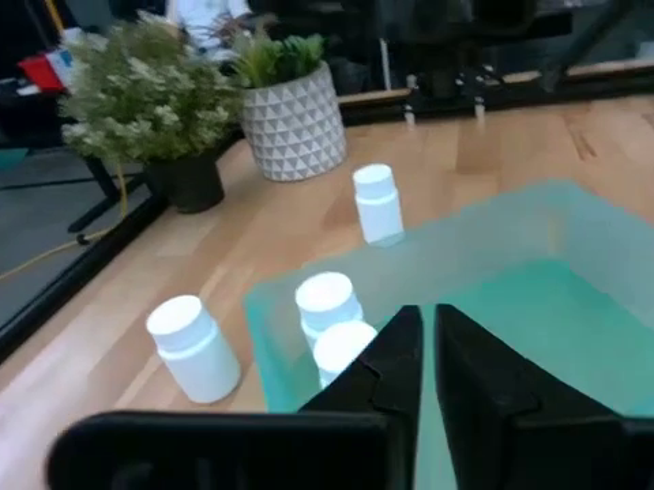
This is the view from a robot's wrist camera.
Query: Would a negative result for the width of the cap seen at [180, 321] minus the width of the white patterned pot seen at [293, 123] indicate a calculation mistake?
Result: no
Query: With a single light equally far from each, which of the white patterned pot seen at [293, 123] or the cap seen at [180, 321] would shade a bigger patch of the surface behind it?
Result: the white patterned pot
